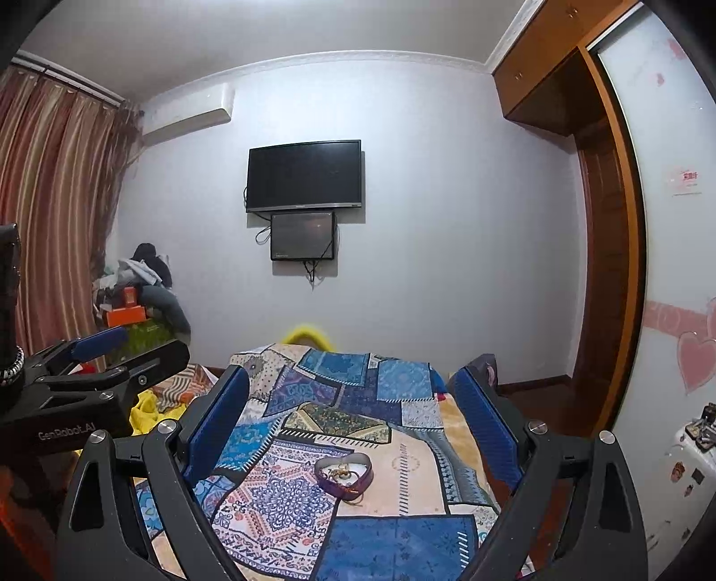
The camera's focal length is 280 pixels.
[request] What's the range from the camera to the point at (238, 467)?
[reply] 396 mm.
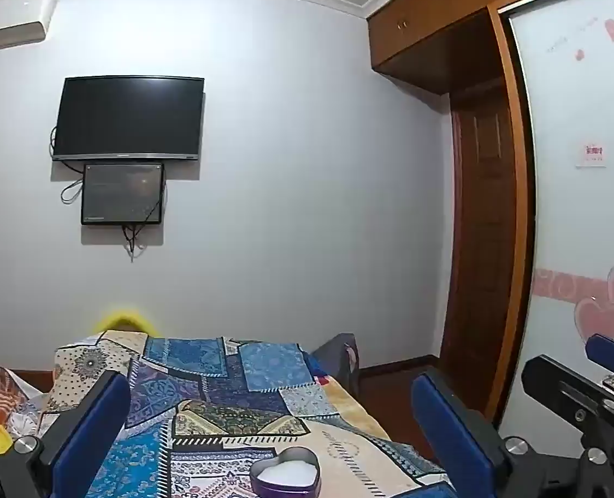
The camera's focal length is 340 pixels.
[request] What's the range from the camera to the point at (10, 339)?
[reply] 1159 mm.
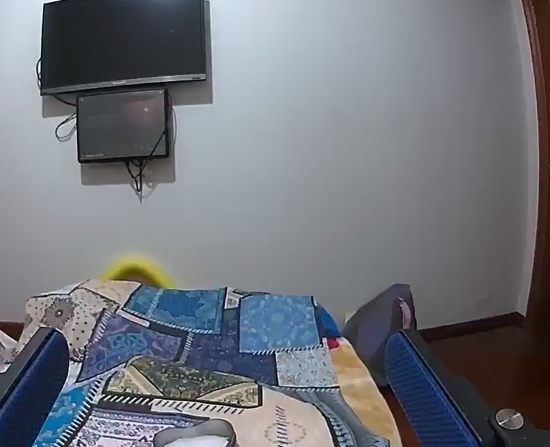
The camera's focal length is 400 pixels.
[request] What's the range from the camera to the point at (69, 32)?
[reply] 1413 mm.
